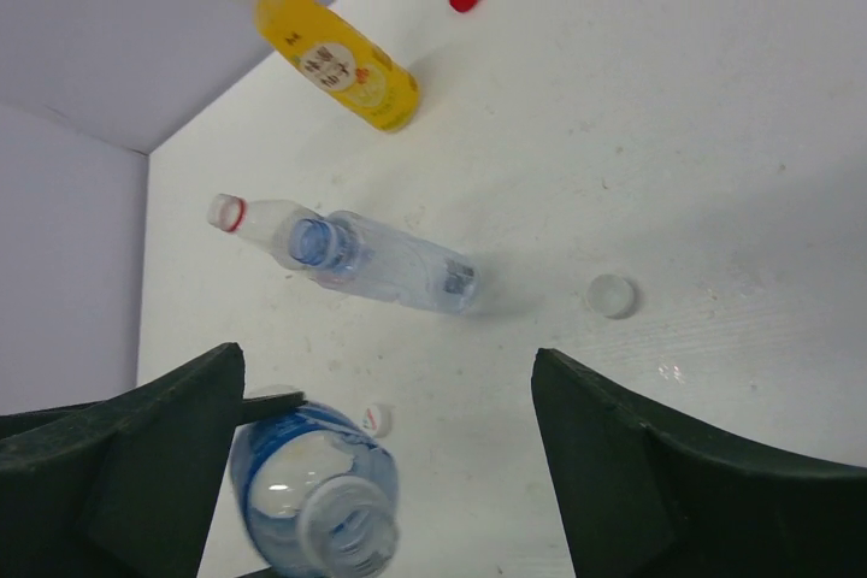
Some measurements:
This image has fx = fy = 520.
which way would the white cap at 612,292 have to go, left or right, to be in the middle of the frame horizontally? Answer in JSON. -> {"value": "left"}
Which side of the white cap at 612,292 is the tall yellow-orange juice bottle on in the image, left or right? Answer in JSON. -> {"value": "left"}
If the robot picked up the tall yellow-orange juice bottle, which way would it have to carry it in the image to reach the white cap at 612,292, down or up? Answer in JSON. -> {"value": "down"}
